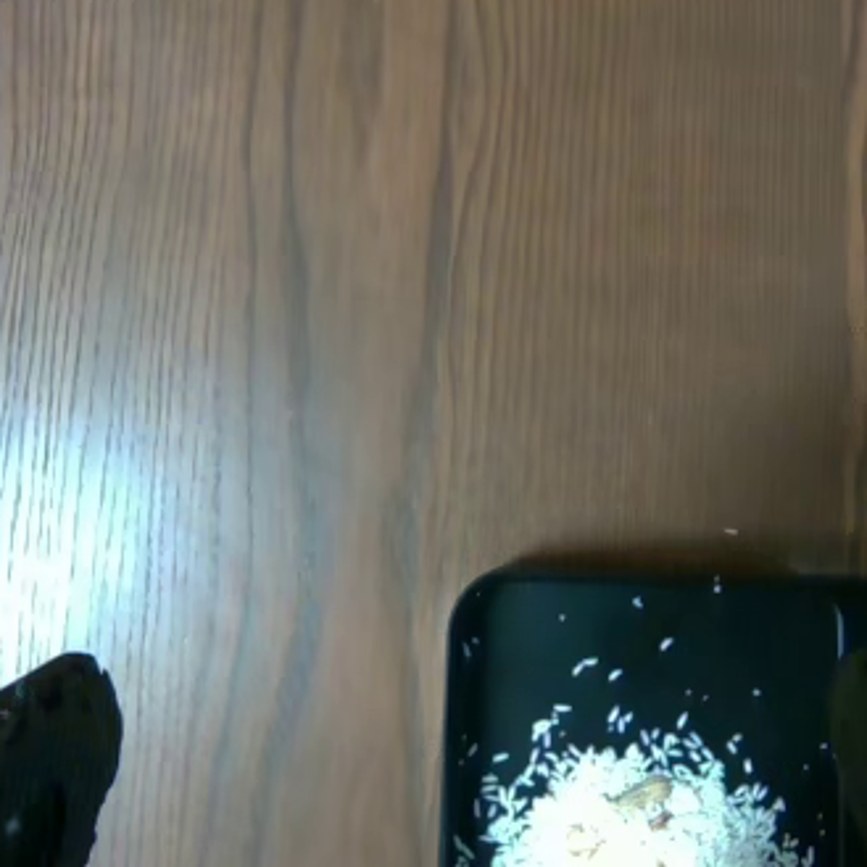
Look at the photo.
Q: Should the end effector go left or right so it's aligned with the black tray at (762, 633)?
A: Pretty sure it's right.
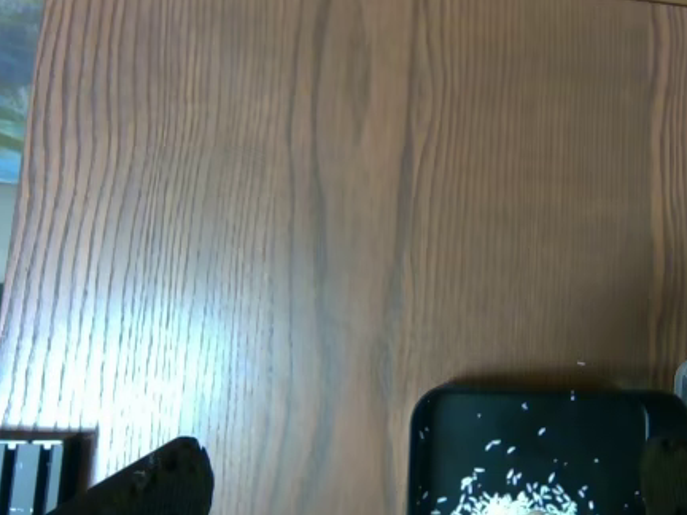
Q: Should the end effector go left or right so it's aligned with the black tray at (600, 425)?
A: Pretty sure it's right.
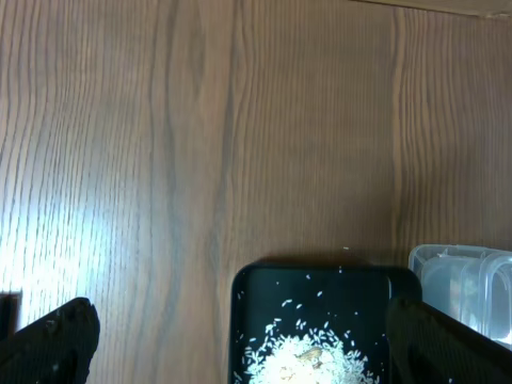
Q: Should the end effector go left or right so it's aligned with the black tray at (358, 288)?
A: Pretty sure it's right.
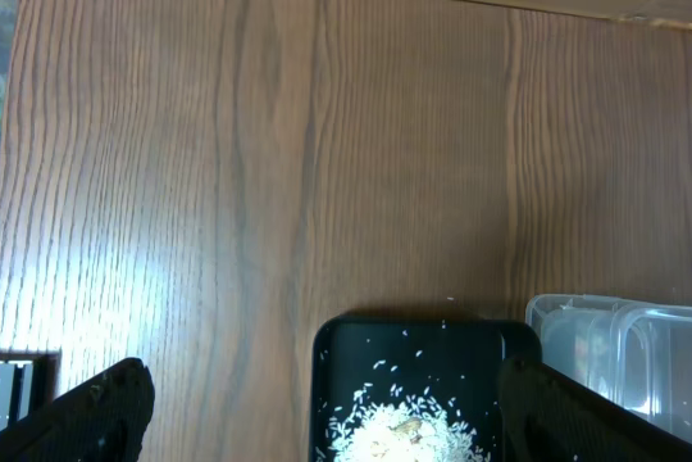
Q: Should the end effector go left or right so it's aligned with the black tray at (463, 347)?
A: Pretty sure it's right.
